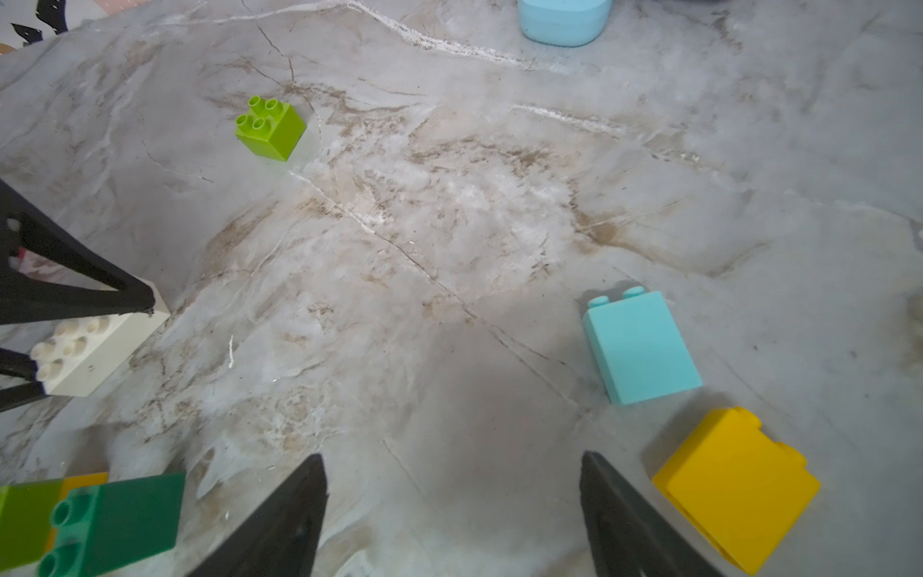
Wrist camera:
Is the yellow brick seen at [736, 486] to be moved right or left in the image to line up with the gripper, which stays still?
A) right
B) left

B

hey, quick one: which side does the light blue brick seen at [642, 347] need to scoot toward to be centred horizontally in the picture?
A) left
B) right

A

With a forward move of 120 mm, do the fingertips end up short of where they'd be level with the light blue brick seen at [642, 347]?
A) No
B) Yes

A

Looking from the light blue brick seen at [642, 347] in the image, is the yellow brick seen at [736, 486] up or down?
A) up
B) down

B

